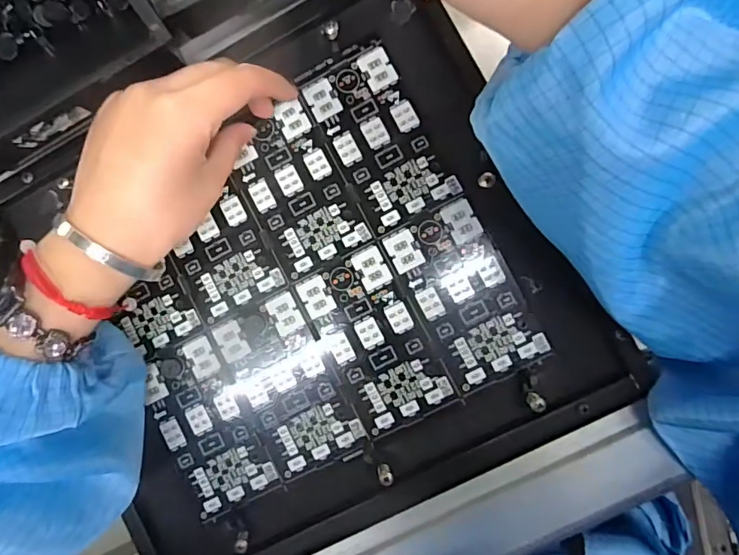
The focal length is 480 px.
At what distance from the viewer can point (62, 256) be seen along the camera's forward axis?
0.640 feet

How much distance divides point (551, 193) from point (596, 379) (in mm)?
131

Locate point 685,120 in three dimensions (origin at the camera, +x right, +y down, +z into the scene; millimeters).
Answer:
(95, -48, 154)

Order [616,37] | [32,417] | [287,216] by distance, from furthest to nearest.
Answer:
[287,216] > [32,417] > [616,37]

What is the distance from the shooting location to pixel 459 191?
27.3 cm

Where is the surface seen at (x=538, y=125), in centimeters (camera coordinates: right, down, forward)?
(5.5, -5.0, 16.1)

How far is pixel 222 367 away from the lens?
0.28m

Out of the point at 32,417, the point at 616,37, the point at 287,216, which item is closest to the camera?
the point at 616,37

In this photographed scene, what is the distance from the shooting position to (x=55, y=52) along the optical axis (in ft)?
0.83

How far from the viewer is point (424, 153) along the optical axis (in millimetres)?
272

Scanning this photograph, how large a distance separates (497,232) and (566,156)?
0.367 ft

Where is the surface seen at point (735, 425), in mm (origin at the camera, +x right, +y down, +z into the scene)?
(150, 60, 222)

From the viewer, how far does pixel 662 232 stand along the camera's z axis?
20.6cm

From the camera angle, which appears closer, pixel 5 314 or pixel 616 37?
pixel 616 37

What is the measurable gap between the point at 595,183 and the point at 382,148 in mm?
132

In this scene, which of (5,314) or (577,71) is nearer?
(577,71)

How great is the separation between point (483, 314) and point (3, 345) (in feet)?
0.76

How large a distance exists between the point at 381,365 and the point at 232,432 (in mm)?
96

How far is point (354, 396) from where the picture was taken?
280 mm

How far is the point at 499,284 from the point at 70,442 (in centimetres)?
22.9

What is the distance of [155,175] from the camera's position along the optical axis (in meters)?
0.20

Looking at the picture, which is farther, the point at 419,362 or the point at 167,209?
the point at 419,362

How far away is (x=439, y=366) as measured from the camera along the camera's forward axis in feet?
0.91
